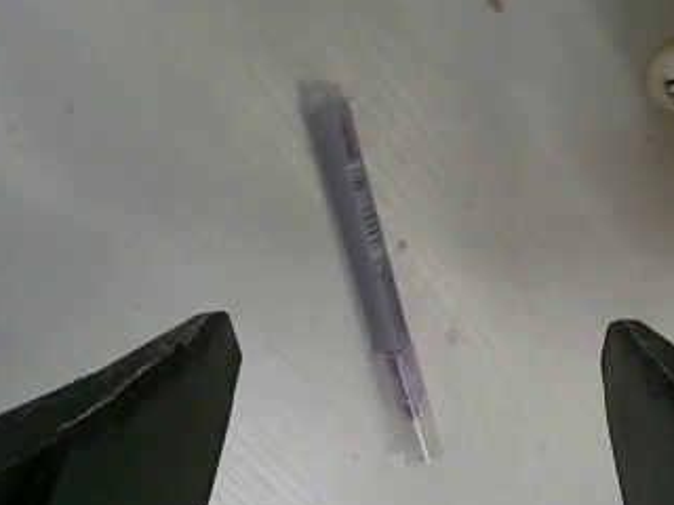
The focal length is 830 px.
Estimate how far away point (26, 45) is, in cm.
20.8
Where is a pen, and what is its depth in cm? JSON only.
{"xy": [327, 116], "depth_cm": 23.6}
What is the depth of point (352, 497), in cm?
26.1
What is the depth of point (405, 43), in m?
0.240
